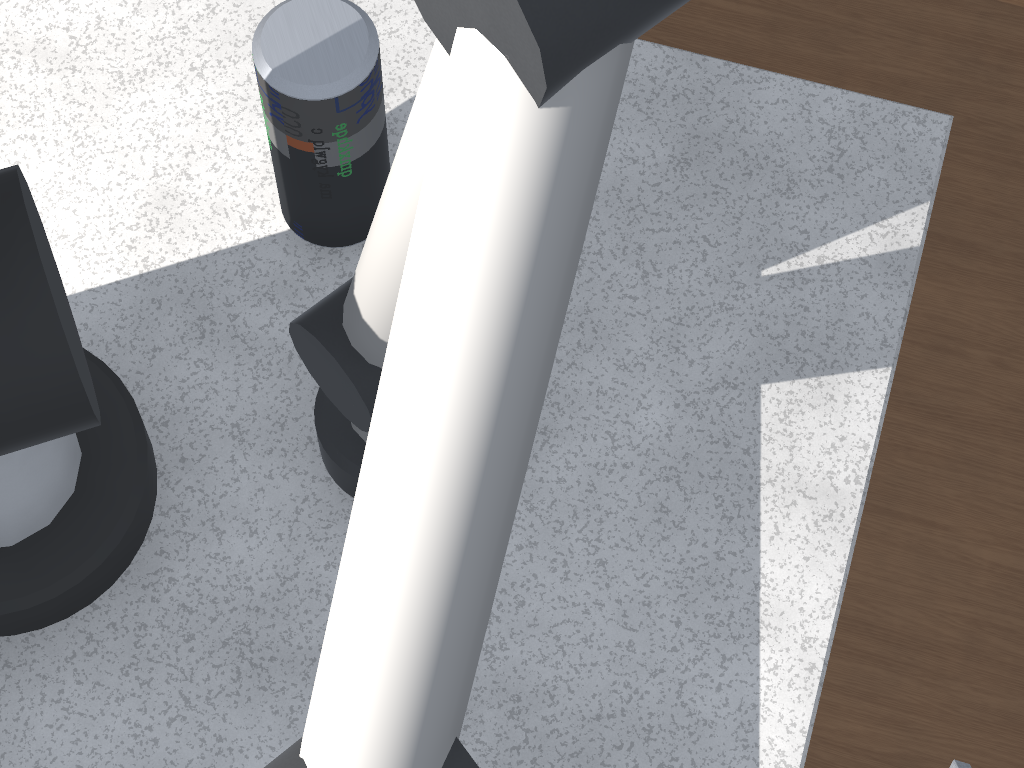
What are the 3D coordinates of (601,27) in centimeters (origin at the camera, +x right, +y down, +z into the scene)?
(2.0, -8.0, 44.4)

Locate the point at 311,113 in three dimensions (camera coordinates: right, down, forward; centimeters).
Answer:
(-8.3, -11.2, 82.7)

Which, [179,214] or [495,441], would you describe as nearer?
[495,441]

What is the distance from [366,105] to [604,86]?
39.2cm

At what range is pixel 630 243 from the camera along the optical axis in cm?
93.9

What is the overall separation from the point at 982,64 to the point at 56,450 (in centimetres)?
129.8

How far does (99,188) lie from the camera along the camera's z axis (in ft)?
3.113

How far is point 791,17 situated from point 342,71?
1.169 metres

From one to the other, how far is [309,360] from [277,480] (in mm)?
101

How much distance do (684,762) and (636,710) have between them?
30 millimetres

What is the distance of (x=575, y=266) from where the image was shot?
0.485 meters

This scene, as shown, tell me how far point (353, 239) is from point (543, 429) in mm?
128

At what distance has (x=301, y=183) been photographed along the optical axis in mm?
883

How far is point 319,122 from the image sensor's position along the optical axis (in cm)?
83.4

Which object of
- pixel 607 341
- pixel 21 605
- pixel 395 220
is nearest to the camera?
pixel 395 220

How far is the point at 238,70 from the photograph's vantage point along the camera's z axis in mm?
978

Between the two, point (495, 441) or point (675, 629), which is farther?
point (675, 629)

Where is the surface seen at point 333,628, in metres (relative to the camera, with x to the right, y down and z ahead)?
(-0.047, 0.064, 0.522)

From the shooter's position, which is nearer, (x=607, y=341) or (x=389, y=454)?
(x=389, y=454)

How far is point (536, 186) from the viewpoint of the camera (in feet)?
1.519

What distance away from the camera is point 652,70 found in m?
0.980

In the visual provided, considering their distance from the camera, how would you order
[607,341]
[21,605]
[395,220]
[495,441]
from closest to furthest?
[495,441]
[395,220]
[21,605]
[607,341]

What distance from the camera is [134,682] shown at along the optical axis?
84.6 centimetres
